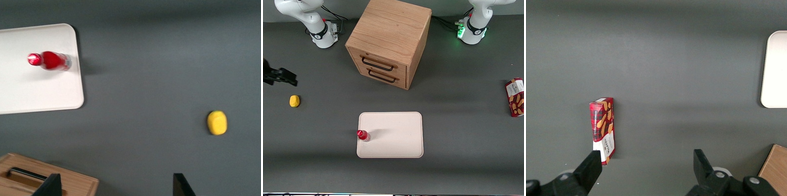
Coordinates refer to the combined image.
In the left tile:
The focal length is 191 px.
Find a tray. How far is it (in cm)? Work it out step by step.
Location: (15, 87)
Endpoints: (19, 28), (27, 111)
Size in the image = sqrt((27 - 19)^2 + (111 - 28)^2) = 83 px
True size: about 26.9 cm
Distance from the camera = focal length * true size / size in the image = 191 * 26.9 / 83 = 61.9 cm
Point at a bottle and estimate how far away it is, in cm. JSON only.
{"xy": [49, 60], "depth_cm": 47.3}
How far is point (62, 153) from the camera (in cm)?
67.6
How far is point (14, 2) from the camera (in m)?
0.577
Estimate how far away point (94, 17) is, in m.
0.577
